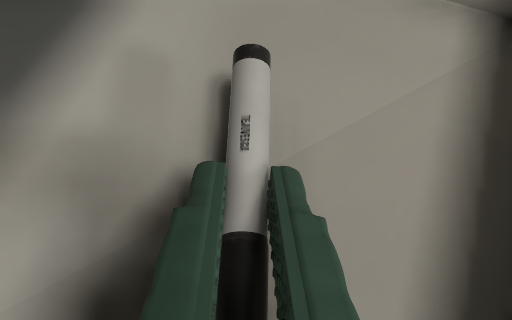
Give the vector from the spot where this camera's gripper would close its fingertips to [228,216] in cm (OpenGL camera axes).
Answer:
(-0.6, -1.1, 1.1)

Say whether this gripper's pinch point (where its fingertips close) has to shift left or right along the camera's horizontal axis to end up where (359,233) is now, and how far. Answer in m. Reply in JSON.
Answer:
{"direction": "right", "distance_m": 0.052}

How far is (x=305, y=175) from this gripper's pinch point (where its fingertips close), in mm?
60

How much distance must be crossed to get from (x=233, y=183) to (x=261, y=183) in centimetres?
1.0

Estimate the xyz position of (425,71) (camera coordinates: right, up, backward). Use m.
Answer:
(0.100, 0.052, -0.260)

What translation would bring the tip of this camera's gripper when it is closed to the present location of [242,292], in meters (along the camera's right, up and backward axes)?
(-0.001, -0.034, 0.026)

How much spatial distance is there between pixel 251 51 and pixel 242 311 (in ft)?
0.354

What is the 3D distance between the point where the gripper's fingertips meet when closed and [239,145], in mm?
15

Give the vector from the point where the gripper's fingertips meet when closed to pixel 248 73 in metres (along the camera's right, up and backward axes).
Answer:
(0.000, 0.045, -0.017)

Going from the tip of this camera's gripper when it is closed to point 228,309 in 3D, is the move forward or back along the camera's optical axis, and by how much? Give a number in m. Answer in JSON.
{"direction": "back", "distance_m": 0.028}

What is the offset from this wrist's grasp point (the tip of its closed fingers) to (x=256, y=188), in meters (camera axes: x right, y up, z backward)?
(0.004, -0.001, 0.007)

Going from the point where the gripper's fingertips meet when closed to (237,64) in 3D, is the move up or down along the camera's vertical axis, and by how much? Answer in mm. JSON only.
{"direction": "up", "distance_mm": 50}

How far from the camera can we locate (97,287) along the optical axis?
0.616 feet

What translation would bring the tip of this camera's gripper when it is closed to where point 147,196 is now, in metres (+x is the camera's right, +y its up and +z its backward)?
(-0.048, -0.008, -0.042)

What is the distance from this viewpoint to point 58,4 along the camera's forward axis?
0.876 ft

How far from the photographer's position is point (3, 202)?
20.4 centimetres

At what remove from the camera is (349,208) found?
0.213 m

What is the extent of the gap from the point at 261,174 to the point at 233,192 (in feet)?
0.042

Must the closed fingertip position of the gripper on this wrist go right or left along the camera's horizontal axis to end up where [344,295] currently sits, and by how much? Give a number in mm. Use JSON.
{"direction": "right", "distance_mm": 23}

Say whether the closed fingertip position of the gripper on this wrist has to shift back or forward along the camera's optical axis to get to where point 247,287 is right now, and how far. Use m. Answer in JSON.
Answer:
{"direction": "back", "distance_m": 0.025}
